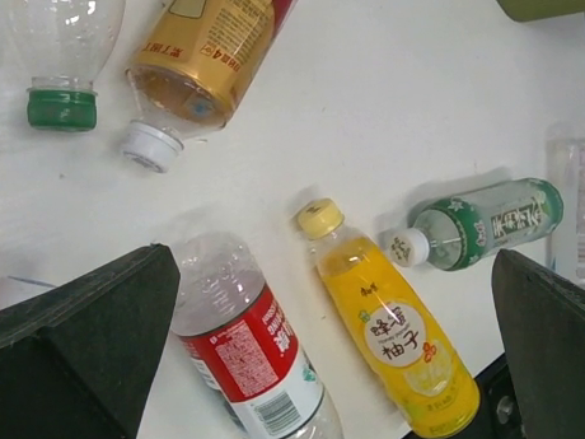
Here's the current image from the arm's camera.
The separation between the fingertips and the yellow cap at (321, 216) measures 24.8 centimeters.
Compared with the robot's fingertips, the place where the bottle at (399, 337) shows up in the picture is lower.
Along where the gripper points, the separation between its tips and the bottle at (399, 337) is 9.8 centimeters.
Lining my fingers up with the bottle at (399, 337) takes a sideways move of 4.1 centimeters right.
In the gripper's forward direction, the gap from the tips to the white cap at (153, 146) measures 12.9 centimeters.
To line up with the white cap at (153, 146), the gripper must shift left.
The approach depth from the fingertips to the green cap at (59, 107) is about 12.3 centimeters.
